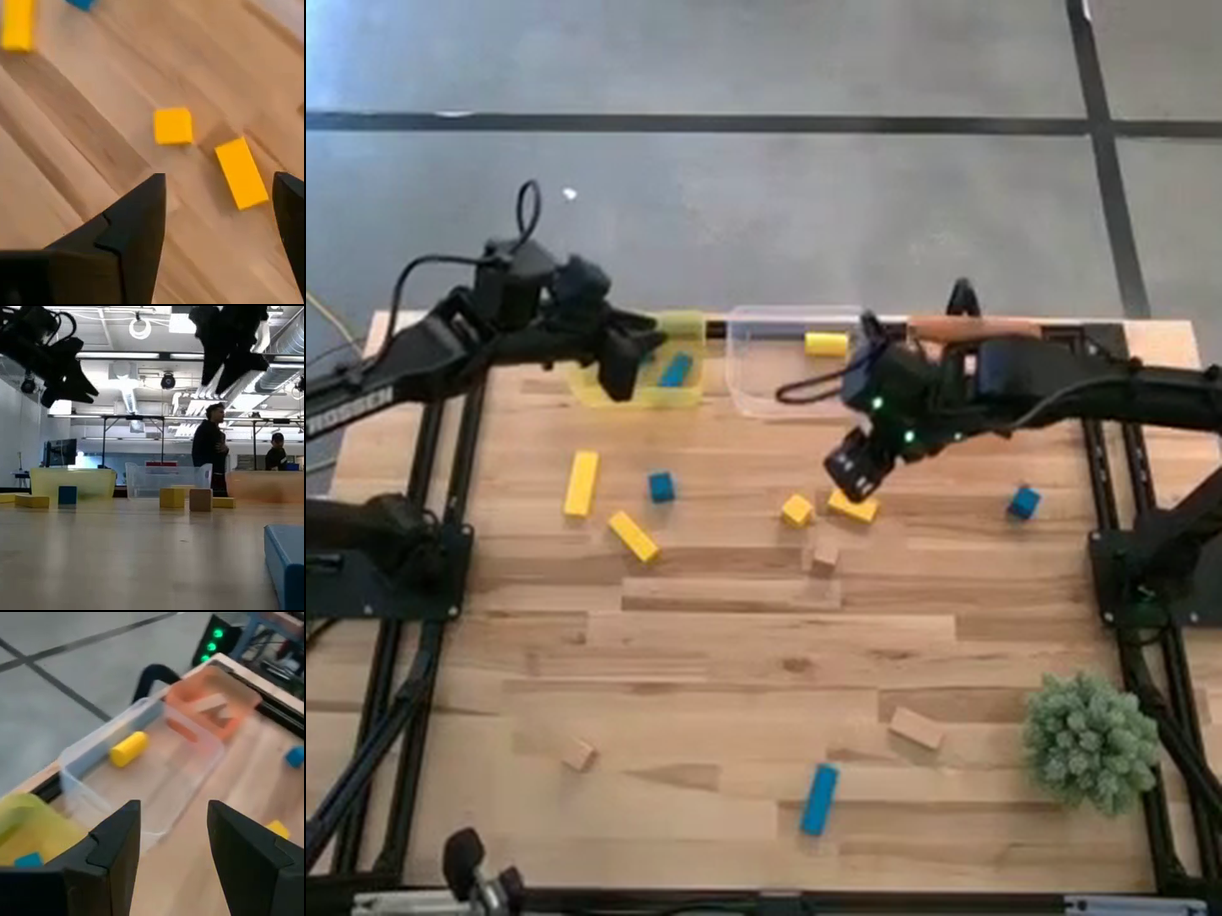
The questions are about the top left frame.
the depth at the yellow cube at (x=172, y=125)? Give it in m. 0.283
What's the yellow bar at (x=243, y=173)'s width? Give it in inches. 1.2
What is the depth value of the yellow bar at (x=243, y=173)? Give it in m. 0.284
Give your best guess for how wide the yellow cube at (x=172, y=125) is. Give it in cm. 3.6
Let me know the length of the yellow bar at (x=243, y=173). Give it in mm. 62
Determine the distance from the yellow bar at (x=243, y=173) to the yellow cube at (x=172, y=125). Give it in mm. 77
